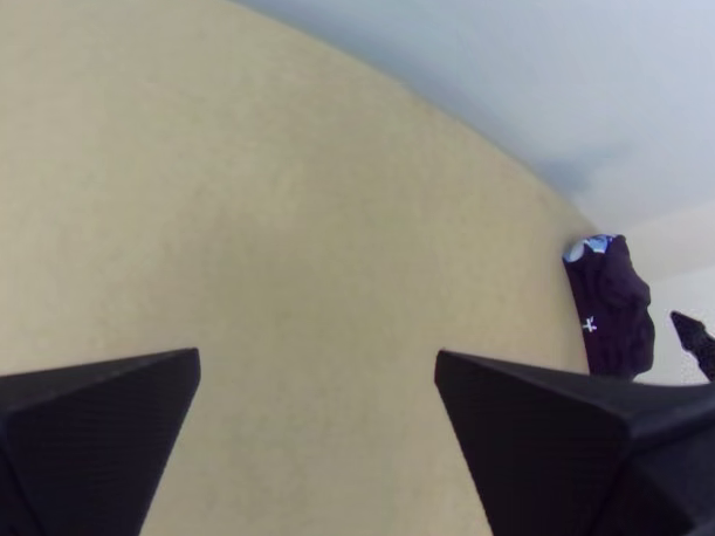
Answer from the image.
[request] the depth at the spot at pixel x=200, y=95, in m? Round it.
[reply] Around 0.31 m.
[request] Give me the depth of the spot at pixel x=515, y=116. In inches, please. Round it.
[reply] Looks like 23 in.
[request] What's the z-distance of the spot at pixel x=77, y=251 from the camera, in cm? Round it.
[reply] Estimated at 23 cm.
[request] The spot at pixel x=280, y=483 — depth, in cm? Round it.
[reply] 29 cm from the camera.
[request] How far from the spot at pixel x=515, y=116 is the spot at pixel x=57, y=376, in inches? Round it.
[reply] Just about 26 in.
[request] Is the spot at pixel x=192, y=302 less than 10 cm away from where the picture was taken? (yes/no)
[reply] no
